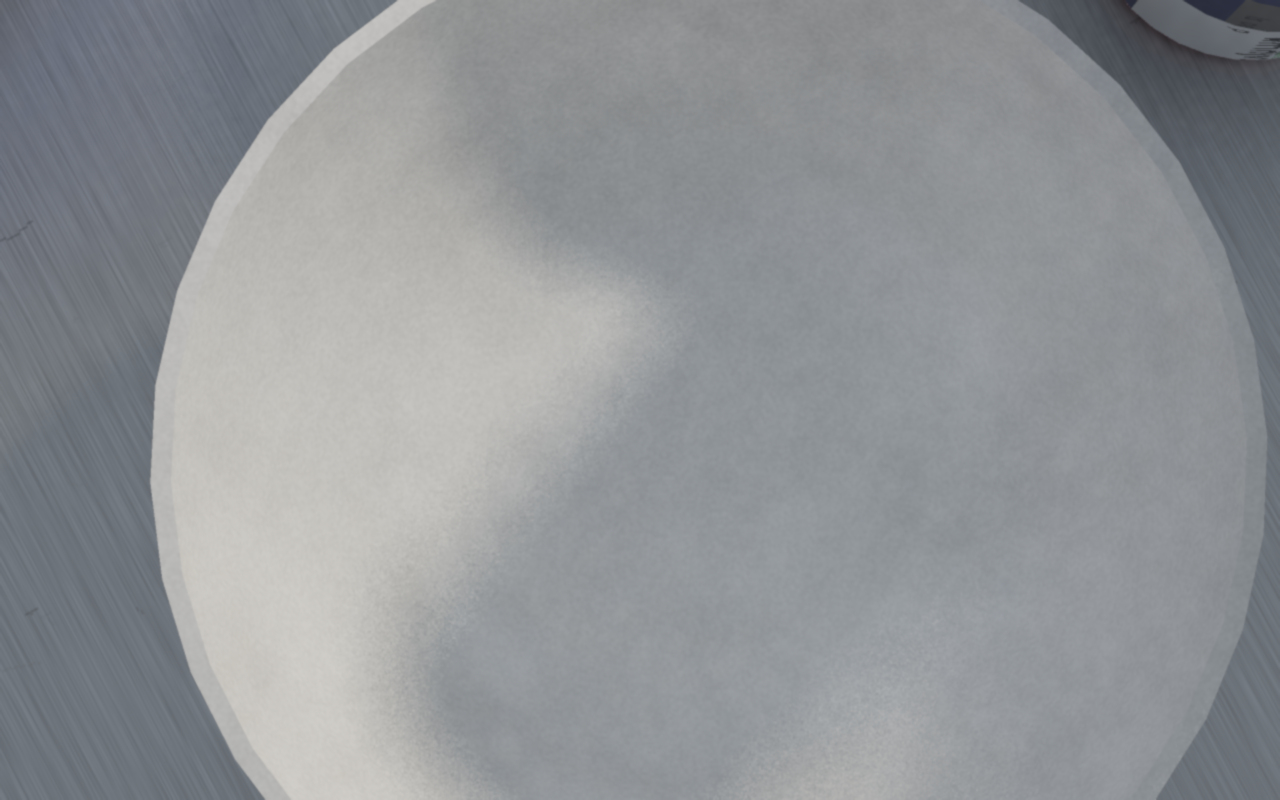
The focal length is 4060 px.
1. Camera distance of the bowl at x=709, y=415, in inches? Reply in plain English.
Maybe 25.2 inches.
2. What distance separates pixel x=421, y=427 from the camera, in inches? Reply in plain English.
I'd estimate 25.1 inches.
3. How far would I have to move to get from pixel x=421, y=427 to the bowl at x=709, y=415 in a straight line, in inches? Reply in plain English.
It's about 1.8 inches.
